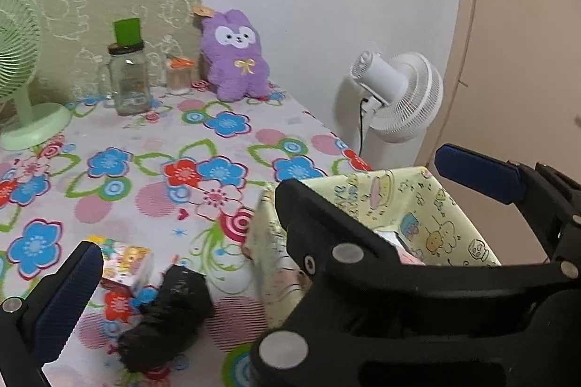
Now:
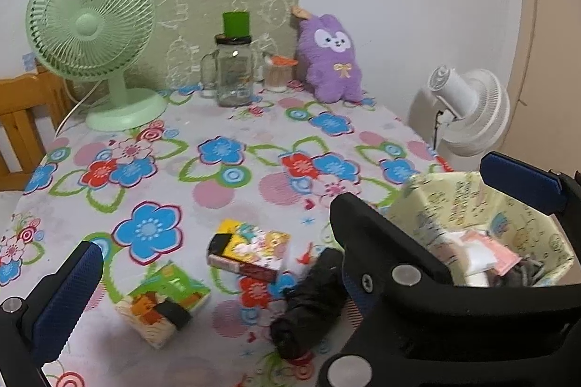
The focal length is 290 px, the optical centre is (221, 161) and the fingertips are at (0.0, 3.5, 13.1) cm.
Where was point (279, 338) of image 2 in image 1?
[122, 354]
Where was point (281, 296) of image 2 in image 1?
[139, 311]
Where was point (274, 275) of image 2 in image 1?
[129, 291]
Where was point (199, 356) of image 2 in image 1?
[68, 365]
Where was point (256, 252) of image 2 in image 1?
[113, 267]
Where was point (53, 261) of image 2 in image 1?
out of view
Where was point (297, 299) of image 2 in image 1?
[146, 315]
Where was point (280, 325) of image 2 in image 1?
[122, 342]
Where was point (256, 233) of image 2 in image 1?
[116, 249]
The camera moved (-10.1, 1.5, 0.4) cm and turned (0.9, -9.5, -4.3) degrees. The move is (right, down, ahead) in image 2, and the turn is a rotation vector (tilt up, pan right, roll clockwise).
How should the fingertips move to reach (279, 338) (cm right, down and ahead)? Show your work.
In image 1: (122, 354)
Lens distortion: too large to triangulate
Estimated depth ≈ 18.5 cm
Right of the camera ≈ 4.4 cm
Down from the camera ≈ 13.3 cm
From the fingertips = (right, down, depth) − fingertips = (4.4, 13.3, 18.5) − (0.0, 3.5, 13.1) = (4.4, 9.8, 5.4) cm
Between the fingers? no
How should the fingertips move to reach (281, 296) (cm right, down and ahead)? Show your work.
In image 1: (139, 311)
Lens distortion: too large to triangulate
Estimated depth ≈ 23.7 cm
Right of the camera ≈ 5.5 cm
Down from the camera ≈ 12.2 cm
From the fingertips = (right, down, depth) − fingertips = (5.5, 12.2, 23.7) − (0.0, 3.5, 13.1) = (5.5, 8.7, 10.6) cm
Between the fingers? no
